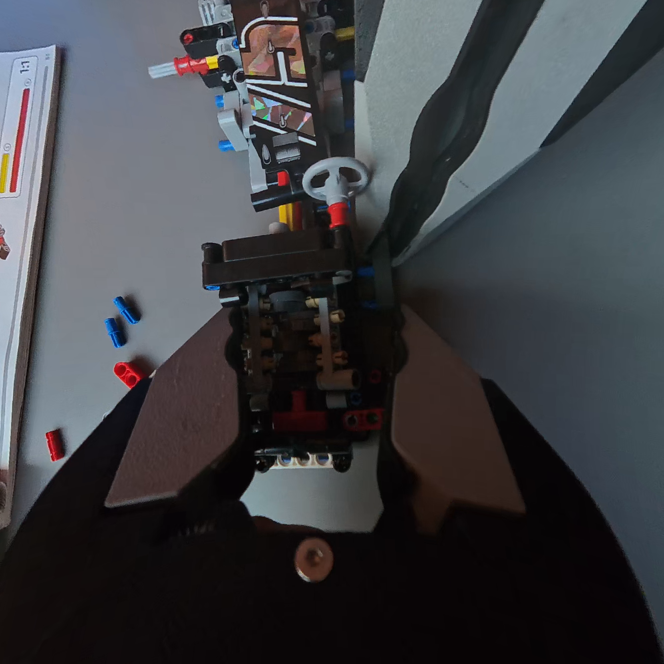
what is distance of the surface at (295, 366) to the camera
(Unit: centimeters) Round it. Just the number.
12
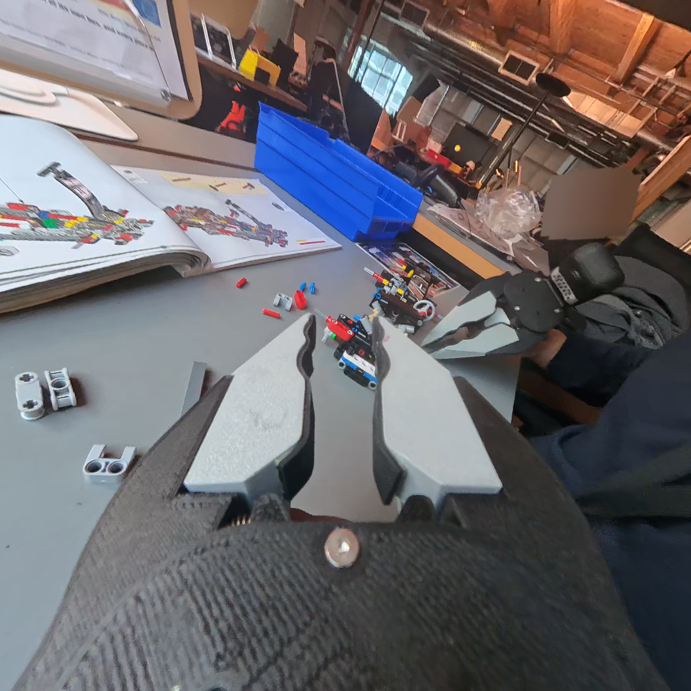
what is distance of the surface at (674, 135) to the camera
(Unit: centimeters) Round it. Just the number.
459
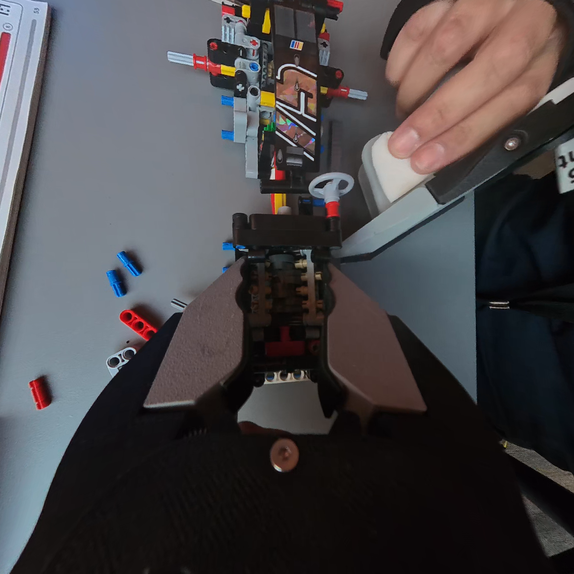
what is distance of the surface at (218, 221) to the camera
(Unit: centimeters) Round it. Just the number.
16
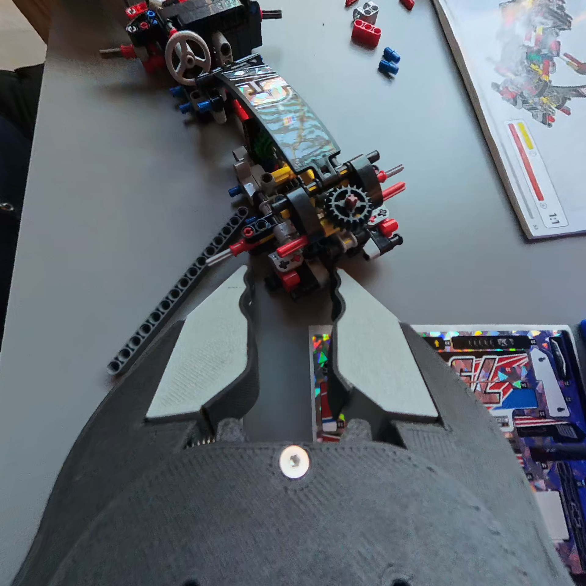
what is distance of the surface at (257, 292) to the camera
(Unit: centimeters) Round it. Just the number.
15
